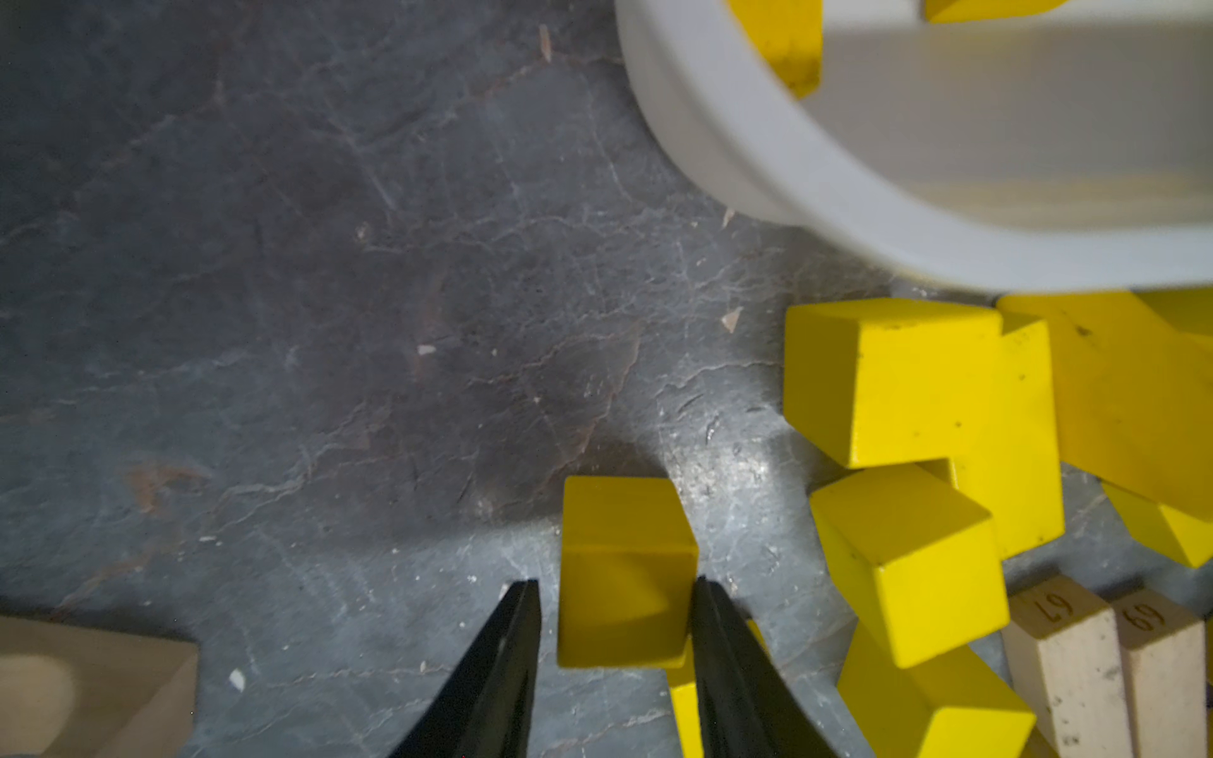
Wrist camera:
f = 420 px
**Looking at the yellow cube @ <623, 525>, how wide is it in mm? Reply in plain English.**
Approximately 28 mm.

